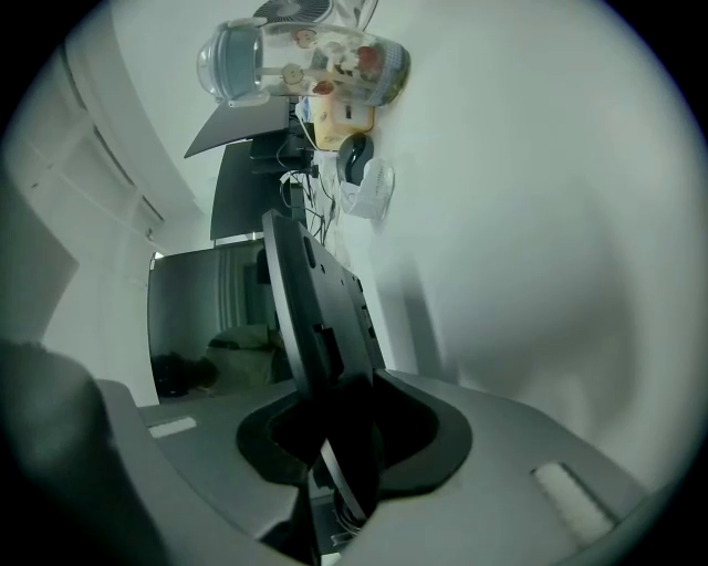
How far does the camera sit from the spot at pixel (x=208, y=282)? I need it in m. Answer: 2.448m or so.
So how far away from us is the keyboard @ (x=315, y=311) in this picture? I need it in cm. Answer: It's about 8.0cm away.
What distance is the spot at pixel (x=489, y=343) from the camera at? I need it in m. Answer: Looks like 0.082m.
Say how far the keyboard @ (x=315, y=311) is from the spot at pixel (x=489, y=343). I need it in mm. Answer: That's roughly 104mm.
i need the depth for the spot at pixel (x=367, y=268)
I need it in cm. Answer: 24.5cm or so.
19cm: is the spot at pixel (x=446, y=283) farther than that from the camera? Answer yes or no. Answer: No
